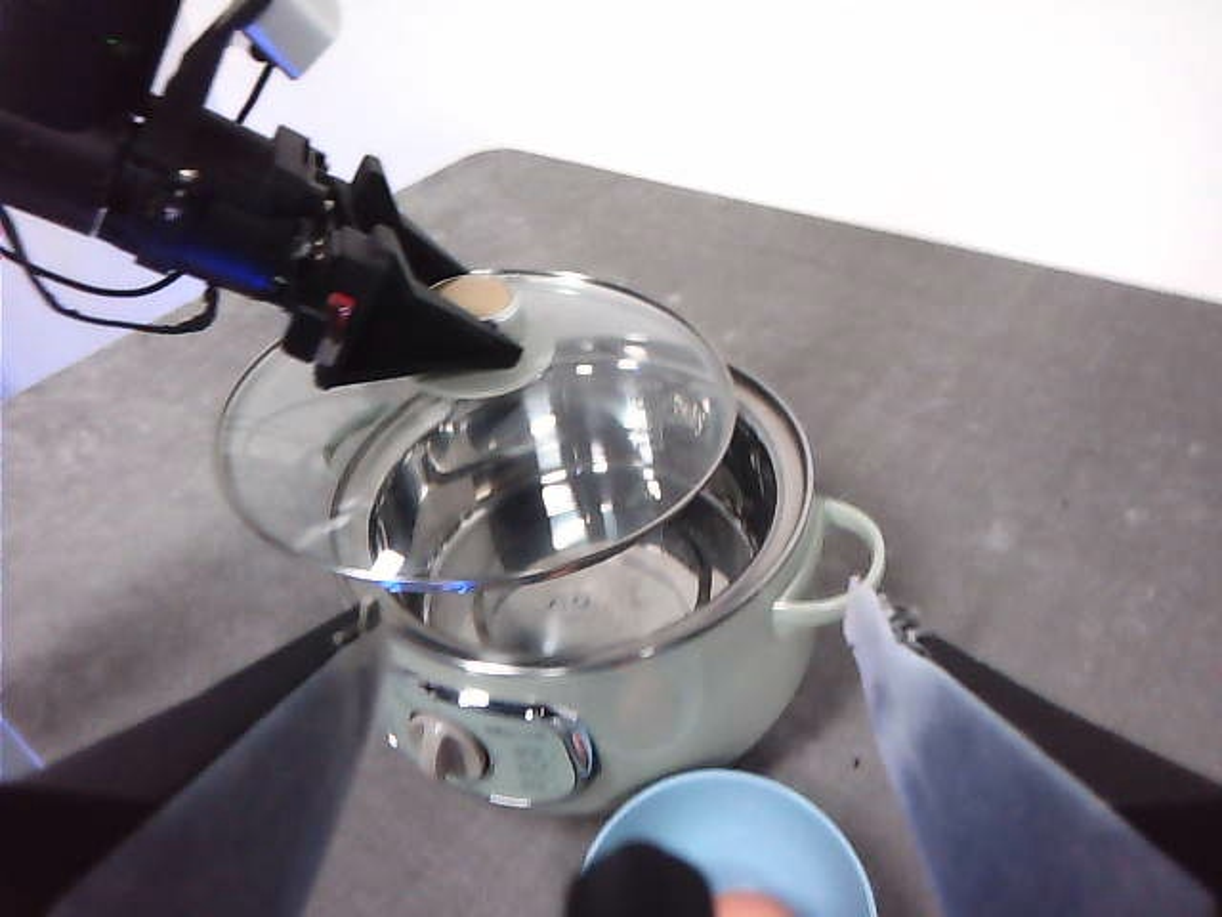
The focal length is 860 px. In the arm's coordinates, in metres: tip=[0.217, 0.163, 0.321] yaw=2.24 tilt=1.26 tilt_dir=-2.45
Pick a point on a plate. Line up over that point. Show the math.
Plate: at (736, 831)
Spot straight below the gripper: below the picture
Gap right in the picture: about 0.038 m
Gap up in the picture: about 0.110 m
Picture right, in the arm's axes = (cos(yaw), sin(yaw)) = (cos(2.24), sin(2.24)) = (-0.620, 0.784)
Picture up, in the arm's axes = (-sin(yaw), cos(yaw)) = (-0.784, -0.620)
Move = gap right * picture right + gap up * picture up = 0.038 * (-0.620, 0.784) + 0.110 * (-0.784, -0.620) = (-0.110, -0.038) m
Target = tip + move = (0.217, 0.163) + (-0.110, -0.038) = (0.107, 0.125) m
Distance to move = sqrt((-0.110)^2 + (-0.038)^2) = 0.116 m
Lined up before moving (within 0.02 m)? 0.116 >= 0.02, so no
